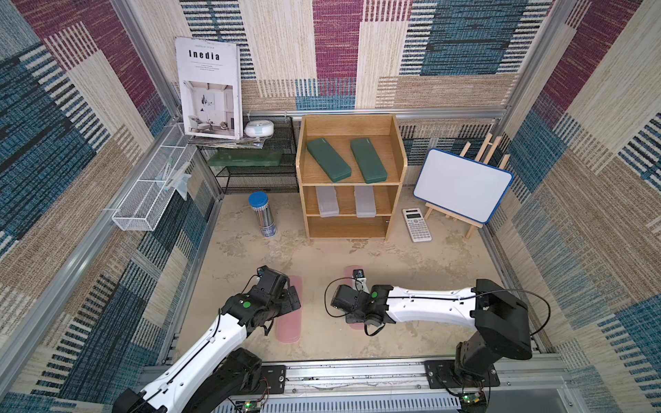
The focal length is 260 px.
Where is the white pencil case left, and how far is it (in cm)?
(327, 202), 93.3 cm
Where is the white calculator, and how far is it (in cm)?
(417, 226), 107.6 cm
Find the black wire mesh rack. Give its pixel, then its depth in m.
(233, 180), 1.208 m
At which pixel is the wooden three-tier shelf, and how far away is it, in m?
(354, 166), 0.858 m
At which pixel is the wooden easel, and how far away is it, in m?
(430, 207), 1.065 m
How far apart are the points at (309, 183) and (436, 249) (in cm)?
57.6
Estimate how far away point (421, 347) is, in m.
0.809
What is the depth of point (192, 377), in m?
0.442
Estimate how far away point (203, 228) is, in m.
1.154
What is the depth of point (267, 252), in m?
1.027
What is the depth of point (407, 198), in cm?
120.1
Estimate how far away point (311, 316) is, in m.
0.864
